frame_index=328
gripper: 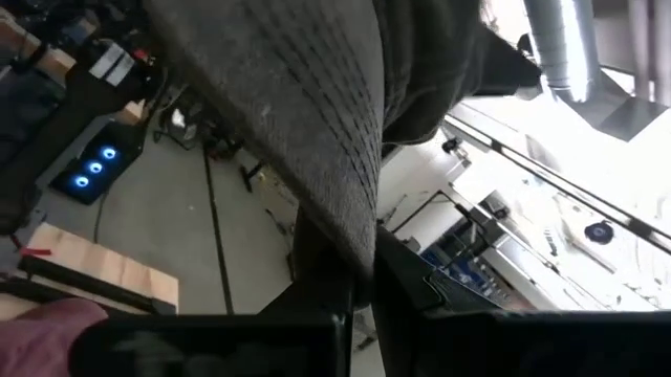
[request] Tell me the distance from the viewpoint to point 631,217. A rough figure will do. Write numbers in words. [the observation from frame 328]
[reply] two hundred twelve centimetres
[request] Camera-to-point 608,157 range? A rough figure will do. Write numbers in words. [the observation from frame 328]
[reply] two hundred twenty-five centimetres
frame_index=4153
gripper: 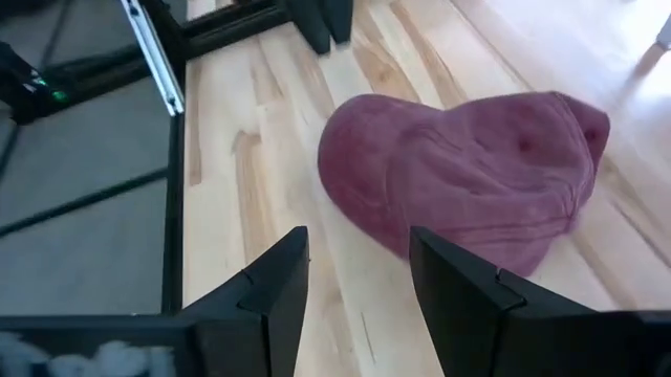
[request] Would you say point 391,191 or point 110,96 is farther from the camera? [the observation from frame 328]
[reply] point 391,191
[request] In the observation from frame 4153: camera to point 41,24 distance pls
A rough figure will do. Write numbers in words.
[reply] two hundred ninety-one centimetres
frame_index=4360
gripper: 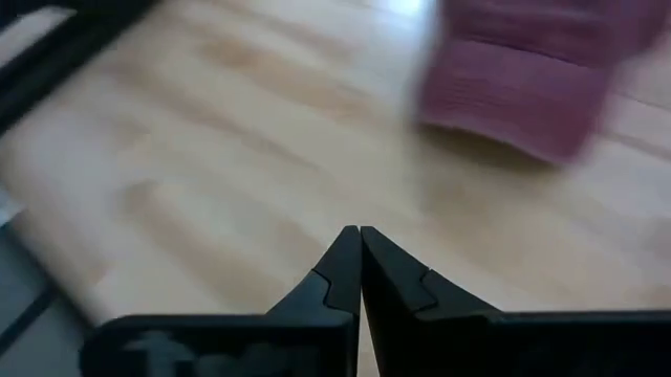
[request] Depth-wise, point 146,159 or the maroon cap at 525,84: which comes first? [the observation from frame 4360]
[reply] the maroon cap at 525,84
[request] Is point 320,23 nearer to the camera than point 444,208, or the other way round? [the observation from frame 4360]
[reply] point 444,208
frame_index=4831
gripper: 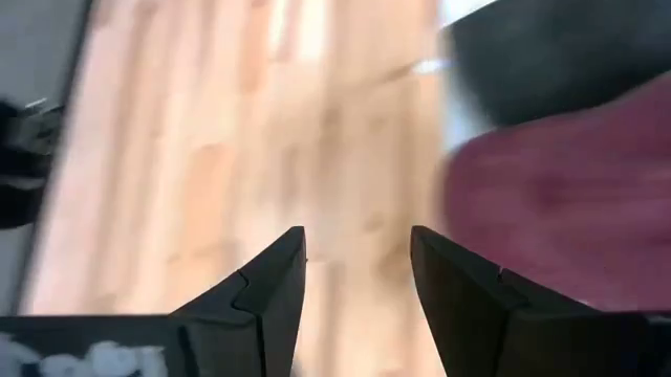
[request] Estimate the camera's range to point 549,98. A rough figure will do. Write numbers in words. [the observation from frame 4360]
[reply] twenty-three centimetres
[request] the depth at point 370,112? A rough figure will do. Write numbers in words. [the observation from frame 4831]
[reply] fifty centimetres
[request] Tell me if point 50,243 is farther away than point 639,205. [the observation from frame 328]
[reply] nope
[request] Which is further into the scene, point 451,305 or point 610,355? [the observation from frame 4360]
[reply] point 451,305
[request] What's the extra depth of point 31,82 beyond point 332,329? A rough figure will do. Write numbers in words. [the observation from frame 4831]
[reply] seven centimetres
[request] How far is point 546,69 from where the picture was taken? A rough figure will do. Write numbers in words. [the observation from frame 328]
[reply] two hundred twelve centimetres
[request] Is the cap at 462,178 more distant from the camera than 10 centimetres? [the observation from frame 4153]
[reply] yep
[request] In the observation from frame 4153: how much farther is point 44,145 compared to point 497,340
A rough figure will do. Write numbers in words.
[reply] one hundred ninety-two centimetres
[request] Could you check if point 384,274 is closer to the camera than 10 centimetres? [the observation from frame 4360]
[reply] yep
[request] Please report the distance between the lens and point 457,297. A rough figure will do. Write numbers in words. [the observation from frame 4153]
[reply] seven centimetres
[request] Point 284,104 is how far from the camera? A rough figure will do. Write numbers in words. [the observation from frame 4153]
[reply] forty-one centimetres
